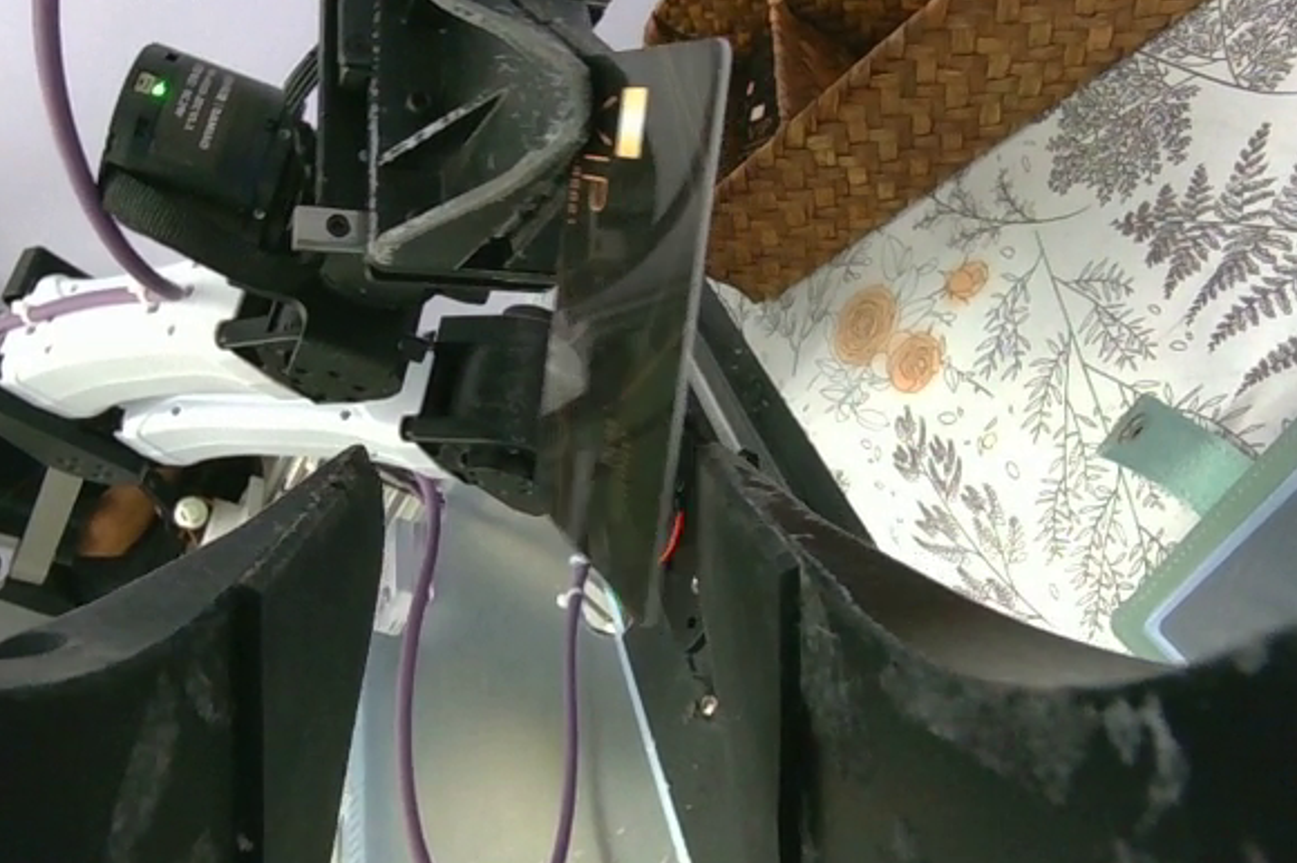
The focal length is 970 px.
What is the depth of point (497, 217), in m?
0.198
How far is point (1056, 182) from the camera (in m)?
0.372
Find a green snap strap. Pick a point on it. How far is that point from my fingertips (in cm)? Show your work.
Where the fingertips would meet: pixel (536, 468), depth ≈ 14.9 cm
Green snap strap: pixel (1161, 443), depth ≈ 27.8 cm
Forward = object depth - fingertip depth = 27.8 - 14.9 = 12.9 cm
Right of the fingertips ≈ 18.1 cm
Down from the fingertips ≈ 0.9 cm
Distance = √(forward² + right² + down²) = √(12.9² + 18.1² + 0.9²) = 22.2 cm
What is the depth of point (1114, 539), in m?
0.303
